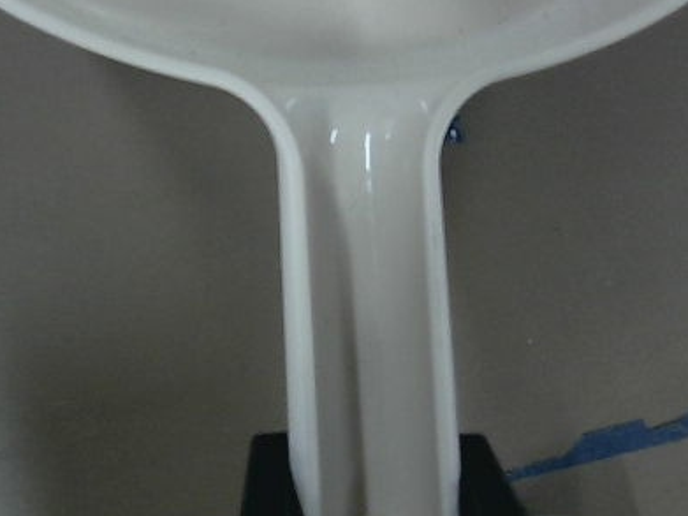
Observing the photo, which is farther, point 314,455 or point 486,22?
point 486,22

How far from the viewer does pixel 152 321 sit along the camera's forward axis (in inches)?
10.10

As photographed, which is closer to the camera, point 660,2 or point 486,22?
point 660,2

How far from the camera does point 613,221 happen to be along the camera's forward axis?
0.890 feet

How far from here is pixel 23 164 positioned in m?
0.246

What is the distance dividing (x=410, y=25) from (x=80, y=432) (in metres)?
0.160

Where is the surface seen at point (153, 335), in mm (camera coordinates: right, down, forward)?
(-60, 24, 257)

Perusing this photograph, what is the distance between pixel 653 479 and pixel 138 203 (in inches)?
7.57

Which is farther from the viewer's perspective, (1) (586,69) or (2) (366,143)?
(1) (586,69)

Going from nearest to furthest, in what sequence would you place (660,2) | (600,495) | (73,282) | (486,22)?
(660,2) → (486,22) → (73,282) → (600,495)

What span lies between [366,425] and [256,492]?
0.071 feet

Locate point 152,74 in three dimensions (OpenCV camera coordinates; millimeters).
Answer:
(-60, -57, 248)

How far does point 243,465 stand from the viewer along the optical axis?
265 millimetres

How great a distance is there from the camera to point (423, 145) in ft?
0.466

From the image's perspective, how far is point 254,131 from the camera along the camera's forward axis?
25.3cm

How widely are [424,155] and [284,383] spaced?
139 mm

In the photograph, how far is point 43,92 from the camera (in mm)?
244

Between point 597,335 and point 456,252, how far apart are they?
2.15 inches

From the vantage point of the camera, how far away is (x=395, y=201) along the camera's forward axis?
0.142 m

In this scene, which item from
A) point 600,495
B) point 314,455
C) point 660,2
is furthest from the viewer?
point 600,495

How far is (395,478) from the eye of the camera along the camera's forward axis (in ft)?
0.462

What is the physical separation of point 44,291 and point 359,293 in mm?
145

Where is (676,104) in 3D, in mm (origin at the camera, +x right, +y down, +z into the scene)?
(109, -50, 270)
